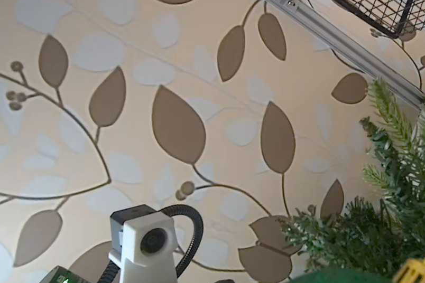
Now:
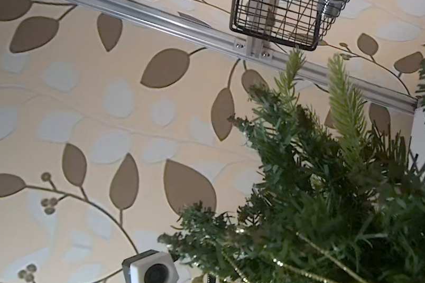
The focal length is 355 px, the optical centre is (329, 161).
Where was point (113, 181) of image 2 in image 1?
[95, 93]
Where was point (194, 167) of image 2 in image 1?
[188, 102]
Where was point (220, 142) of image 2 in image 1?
[222, 83]
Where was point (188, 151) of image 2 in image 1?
[186, 82]
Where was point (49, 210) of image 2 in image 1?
[14, 106]
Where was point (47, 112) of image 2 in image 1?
out of view
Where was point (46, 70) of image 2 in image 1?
out of view
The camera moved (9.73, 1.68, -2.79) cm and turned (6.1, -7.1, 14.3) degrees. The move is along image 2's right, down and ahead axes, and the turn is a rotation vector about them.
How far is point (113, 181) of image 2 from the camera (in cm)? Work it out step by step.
In image 1: (95, 93)
Lens distortion: small, but non-square pixels can throw off triangulation
Estimated depth ≈ 76.3 cm
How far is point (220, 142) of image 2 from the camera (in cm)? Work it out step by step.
In image 1: (222, 83)
Lens distortion: small, but non-square pixels can throw off triangulation
Estimated depth ≈ 82.6 cm
